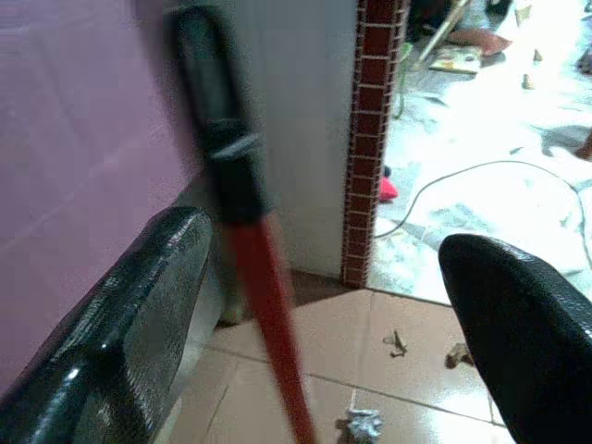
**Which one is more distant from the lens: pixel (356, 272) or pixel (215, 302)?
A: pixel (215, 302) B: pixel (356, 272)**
B: pixel (356, 272)

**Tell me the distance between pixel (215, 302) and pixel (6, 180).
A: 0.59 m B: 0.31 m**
A: 0.59 m

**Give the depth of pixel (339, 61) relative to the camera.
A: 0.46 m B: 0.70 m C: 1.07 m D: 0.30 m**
B: 0.70 m

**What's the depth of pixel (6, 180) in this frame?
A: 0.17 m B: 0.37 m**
B: 0.37 m

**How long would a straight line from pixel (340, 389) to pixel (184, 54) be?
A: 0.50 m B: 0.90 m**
B: 0.90 m

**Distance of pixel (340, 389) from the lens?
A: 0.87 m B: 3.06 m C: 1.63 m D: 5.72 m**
A: 0.87 m

